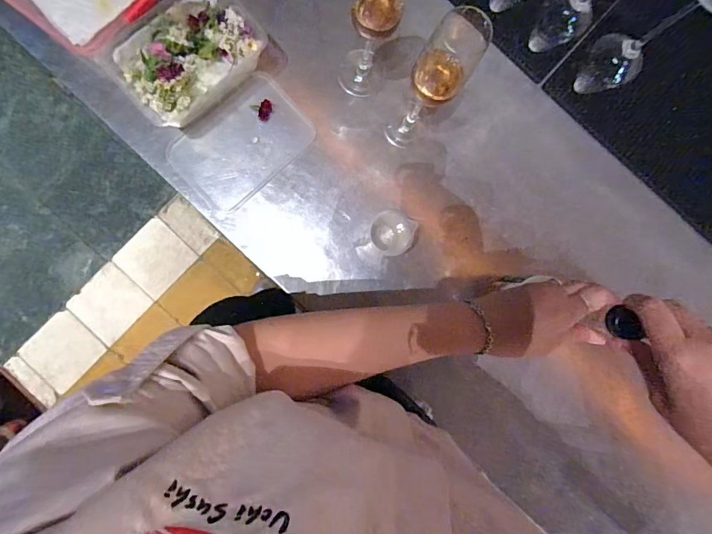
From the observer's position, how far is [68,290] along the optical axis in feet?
4.05

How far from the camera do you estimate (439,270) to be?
0.57m

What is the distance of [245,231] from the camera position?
553 mm

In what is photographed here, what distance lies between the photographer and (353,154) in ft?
1.83

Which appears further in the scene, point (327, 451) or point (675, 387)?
point (675, 387)

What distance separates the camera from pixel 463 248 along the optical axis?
57.2cm

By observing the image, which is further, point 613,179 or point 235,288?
point 235,288

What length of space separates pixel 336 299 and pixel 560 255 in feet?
1.04

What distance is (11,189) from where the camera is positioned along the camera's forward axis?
1215 millimetres

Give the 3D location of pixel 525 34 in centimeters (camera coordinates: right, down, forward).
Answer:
(23.1, -31.9, 55.4)

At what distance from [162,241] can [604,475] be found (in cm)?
120.0

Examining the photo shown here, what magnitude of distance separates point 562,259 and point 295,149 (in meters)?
0.40

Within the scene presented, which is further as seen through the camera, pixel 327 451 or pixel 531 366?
pixel 531 366

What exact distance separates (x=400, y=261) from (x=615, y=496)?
0.42 metres

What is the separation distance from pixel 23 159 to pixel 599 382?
156.7cm

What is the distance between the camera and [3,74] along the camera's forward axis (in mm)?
1189

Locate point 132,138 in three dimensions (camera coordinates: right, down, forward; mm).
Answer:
(-295, -172, 526)

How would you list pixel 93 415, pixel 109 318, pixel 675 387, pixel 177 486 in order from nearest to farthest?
1. pixel 177 486
2. pixel 93 415
3. pixel 675 387
4. pixel 109 318

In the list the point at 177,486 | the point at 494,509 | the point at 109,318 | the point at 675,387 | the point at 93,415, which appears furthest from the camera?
the point at 109,318

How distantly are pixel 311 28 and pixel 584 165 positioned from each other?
1.421 ft

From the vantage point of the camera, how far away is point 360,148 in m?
0.56

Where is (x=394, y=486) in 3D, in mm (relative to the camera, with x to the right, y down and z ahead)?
(21, 122, 244)

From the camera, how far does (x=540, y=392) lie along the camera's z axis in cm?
57.9
